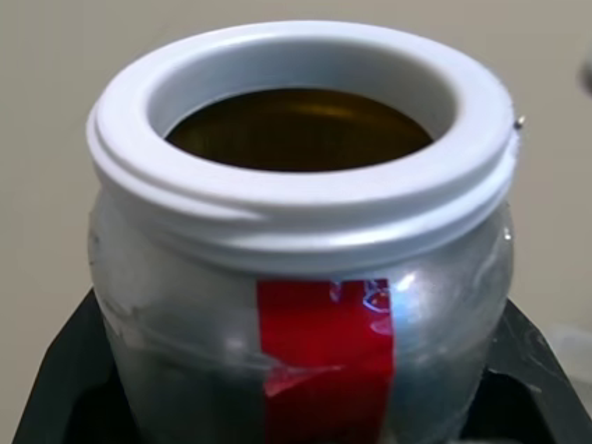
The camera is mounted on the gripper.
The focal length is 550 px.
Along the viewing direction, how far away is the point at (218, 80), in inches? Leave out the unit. 3.5
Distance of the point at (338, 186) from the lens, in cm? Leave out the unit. 6.1
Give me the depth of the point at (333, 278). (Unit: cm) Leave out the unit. 6.4
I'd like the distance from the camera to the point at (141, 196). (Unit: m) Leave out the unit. 0.062
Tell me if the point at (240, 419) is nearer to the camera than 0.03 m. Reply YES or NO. NO
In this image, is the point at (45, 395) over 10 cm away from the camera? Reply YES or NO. NO
